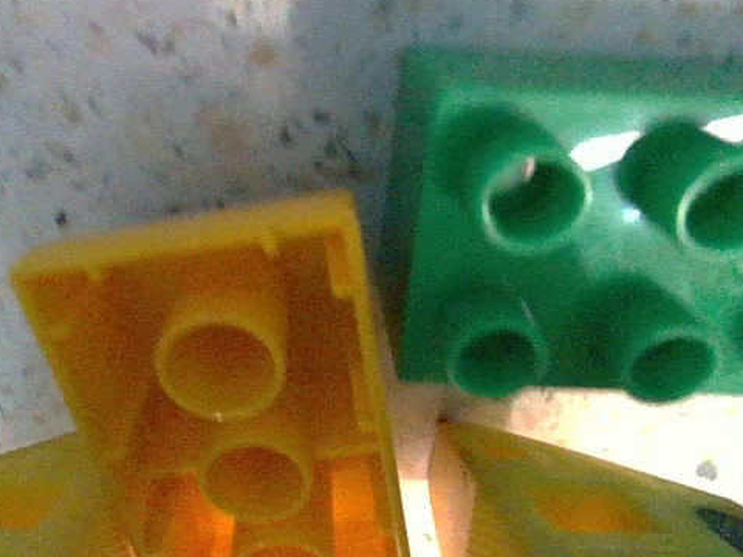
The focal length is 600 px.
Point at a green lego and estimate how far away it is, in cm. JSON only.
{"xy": [638, 231], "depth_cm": 5.6}
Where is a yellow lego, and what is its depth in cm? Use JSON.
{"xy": [209, 339], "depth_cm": 6.6}
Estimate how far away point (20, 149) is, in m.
0.072
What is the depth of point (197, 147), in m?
0.072
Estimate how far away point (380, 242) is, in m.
0.076
